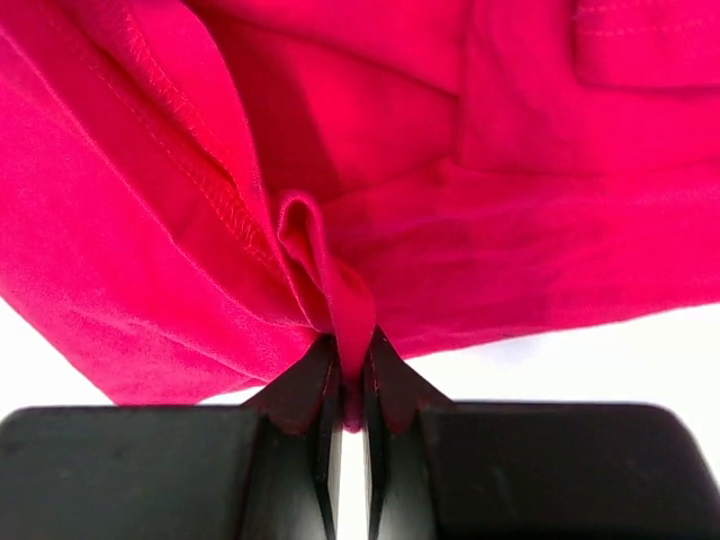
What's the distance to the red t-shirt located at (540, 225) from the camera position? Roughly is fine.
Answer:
158 millimetres
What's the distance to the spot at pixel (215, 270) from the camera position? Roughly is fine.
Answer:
159 millimetres
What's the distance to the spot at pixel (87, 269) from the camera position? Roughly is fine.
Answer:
180 millimetres
